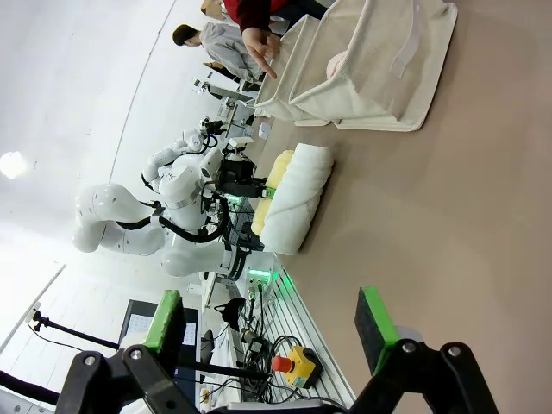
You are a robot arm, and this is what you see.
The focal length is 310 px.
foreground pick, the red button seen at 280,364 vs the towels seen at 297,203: the towels
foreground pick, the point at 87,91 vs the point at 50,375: the point at 50,375
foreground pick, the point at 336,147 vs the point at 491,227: the point at 491,227
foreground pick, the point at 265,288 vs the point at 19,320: the point at 265,288
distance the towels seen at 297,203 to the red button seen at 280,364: 37.1 centimeters
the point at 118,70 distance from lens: 410.0 centimeters
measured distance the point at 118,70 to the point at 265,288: 461.5 centimeters
